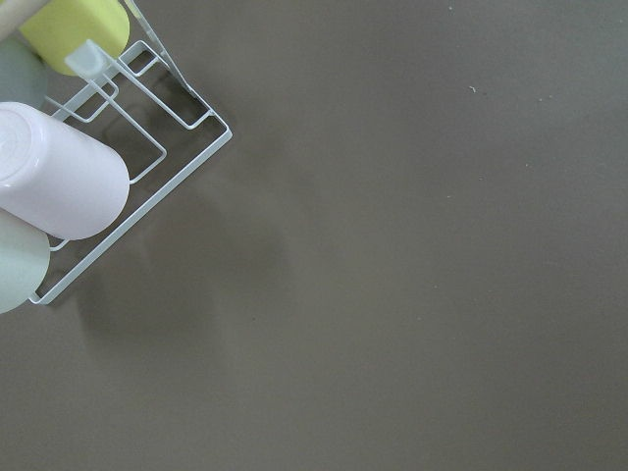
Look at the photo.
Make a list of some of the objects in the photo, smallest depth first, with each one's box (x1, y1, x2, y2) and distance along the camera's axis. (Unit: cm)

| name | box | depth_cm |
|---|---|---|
| white wire cup rack | [29, 0, 233, 304] | 26.7 |
| white cup | [0, 103, 130, 239] | 27.5 |
| white cup | [0, 209, 50, 313] | 30.4 |
| yellow cup | [20, 0, 130, 76] | 31.8 |

